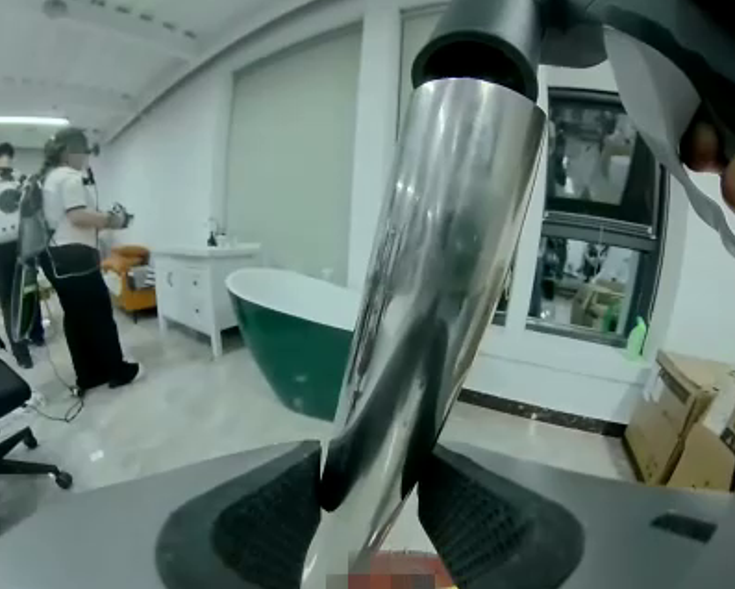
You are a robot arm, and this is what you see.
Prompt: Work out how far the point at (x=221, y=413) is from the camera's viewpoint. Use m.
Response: 1.25 metres

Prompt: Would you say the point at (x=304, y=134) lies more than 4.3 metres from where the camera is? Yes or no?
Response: no

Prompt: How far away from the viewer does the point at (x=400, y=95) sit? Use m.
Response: 1.61 metres

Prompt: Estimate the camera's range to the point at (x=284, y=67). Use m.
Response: 1.97 metres

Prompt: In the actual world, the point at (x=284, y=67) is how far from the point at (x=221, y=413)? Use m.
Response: 2.64 metres

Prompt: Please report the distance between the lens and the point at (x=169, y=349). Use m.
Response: 1.86 metres

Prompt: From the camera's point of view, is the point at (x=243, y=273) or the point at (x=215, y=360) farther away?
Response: the point at (x=215, y=360)

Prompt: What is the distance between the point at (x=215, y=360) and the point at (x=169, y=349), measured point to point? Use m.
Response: 0.46 metres

